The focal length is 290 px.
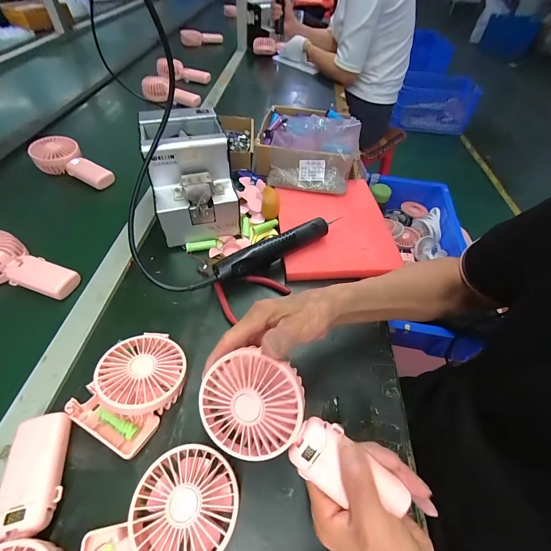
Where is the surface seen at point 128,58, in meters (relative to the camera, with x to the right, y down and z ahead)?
(-0.648, -0.957, 1.261)

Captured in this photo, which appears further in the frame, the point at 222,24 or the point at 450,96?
the point at 450,96

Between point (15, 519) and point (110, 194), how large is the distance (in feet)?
1.739

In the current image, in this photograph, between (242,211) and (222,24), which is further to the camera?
(222,24)

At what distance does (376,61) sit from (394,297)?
0.919m

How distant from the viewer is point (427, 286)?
0.354m

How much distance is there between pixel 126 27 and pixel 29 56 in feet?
1.270

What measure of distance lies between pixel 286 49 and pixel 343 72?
0.280 metres

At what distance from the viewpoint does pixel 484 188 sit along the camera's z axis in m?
1.463

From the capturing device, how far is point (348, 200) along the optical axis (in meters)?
0.524

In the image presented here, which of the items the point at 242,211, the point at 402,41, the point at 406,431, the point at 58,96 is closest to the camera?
the point at 406,431

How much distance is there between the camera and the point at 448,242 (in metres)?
0.841

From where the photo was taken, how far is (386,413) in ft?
1.097

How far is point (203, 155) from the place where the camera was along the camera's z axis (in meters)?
0.433

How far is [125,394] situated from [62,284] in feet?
0.739

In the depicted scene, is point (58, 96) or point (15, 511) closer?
point (15, 511)

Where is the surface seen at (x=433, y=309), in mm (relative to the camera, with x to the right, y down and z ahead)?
(203, 44, 368)

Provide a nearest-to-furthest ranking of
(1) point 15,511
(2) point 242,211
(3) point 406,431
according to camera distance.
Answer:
(1) point 15,511
(3) point 406,431
(2) point 242,211

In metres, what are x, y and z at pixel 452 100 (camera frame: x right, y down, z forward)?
(1.165, -1.155, 1.888)

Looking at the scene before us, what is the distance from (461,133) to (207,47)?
164.0 cm

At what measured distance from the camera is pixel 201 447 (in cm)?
27.1

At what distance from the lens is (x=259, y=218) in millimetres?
524

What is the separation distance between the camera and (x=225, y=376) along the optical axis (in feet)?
0.800
